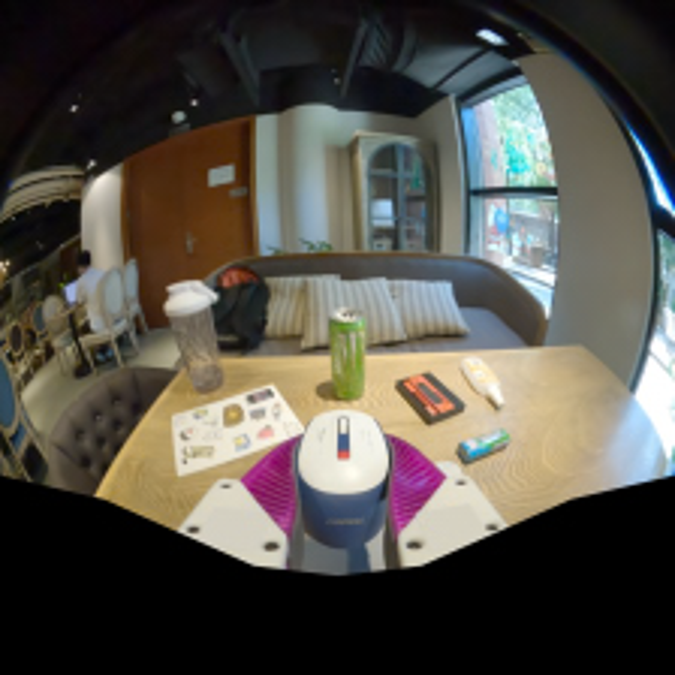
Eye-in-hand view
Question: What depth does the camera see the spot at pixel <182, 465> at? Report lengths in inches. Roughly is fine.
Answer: It's 12 inches away.

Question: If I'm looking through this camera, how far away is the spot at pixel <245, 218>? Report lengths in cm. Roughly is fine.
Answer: Looks like 281 centimetres.

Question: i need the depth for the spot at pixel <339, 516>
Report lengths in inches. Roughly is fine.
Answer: That's 4 inches.

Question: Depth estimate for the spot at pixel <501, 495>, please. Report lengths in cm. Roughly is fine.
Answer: Close to 24 centimetres.

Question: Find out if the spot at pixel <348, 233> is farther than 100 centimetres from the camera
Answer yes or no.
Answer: Yes

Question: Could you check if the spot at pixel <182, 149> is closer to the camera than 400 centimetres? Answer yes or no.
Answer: Yes

